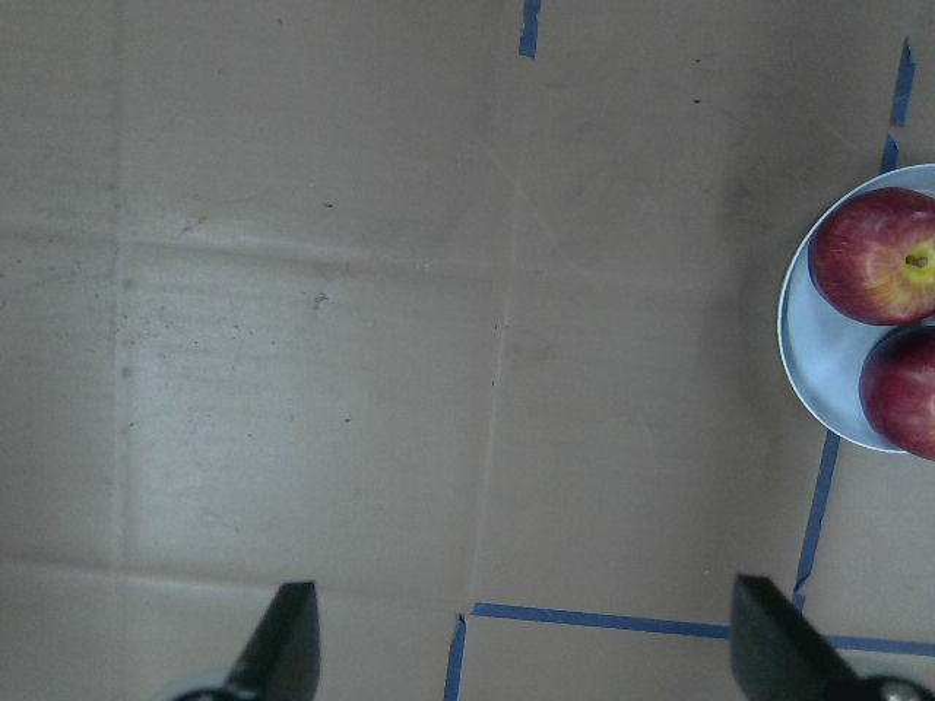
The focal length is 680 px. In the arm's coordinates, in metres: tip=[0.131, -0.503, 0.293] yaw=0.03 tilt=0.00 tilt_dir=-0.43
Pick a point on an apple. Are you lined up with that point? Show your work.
Apple: at (871, 251)
Where the gripper would land: (488, 387)
Gap right in the picture: about 0.211 m
Gap up in the picture: about 0.082 m
Picture right, in the arm's axes = (cos(yaw), sin(yaw)) = (cos(0.03), sin(0.03)) = (1.000, 0.030)
Picture up, in the arm's axes = (-sin(yaw), cos(yaw)) = (-0.030, 1.000)
Move = gap right * picture right + gap up * picture up = 0.211 * (1.000, 0.030) + 0.082 * (-0.030, 1.000) = (0.209, 0.088) m
New position = tip + move = (0.131, -0.503) + (0.209, 0.088) = (0.340, -0.415) m
Length of the move = sqrt(0.209^2 + 0.088^2) = 0.227 m
Lined up (within 0.02 m)? 0.227 >= 0.02, so no
